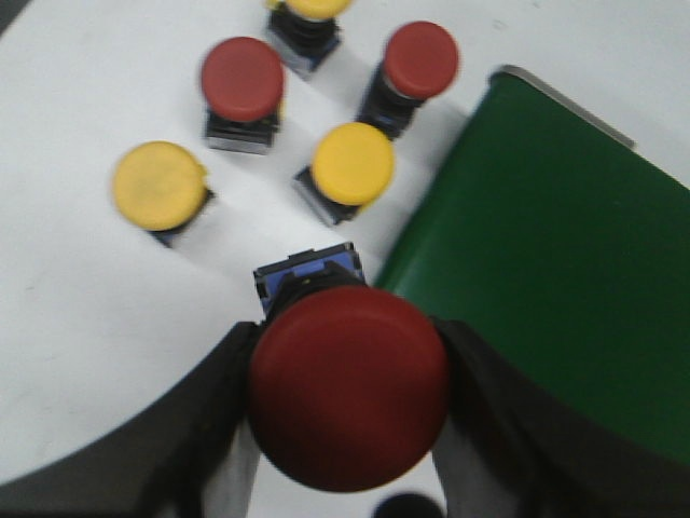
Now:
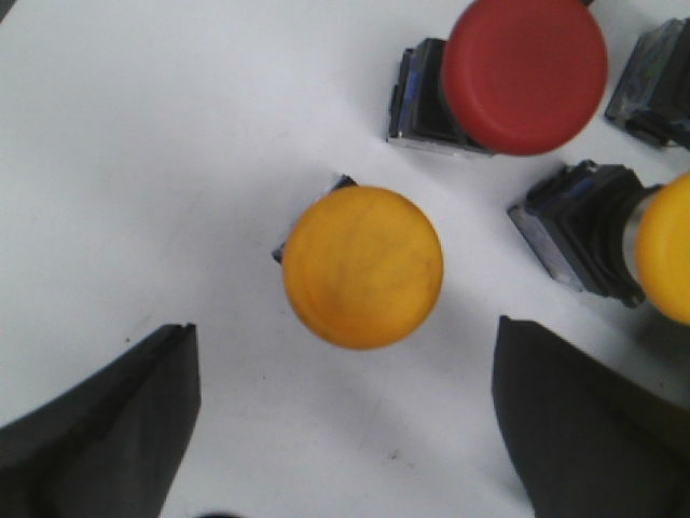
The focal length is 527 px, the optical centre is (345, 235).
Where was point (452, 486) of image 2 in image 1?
hidden
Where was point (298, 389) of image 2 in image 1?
[158, 312]
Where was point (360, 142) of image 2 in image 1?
[191, 148]
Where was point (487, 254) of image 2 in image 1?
[283, 214]
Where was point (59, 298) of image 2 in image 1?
out of view
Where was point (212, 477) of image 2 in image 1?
[98, 380]
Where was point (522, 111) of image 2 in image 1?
[234, 97]
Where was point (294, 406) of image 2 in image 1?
[156, 325]
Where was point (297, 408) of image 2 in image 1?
[157, 326]
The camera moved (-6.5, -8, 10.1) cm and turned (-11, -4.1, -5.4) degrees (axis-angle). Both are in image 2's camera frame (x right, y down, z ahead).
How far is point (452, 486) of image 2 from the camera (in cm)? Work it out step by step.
Same point in image 1: hidden, so can't triangulate
Depth ≈ 20.7 cm
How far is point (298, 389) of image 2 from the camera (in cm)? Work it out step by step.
Same point in image 1: (158, 312)
Lens distortion: small
Corrected for the turn = (158, 312) rotated by (11, 4.1, 5.4) degrees = (199, 194)
Disparity in y = 194 - 389 = -195 px
Pixels from centre = 194 - 235 = -41 px
Depth = (focal length · move down - pixels from centre · move ahead) / disparity = (527 · (-8) - (-41) · 10.1) / (-195) = (-4216 - (-414.1)) / (-195) = -3801.9 / (-195) = 19.5 cm
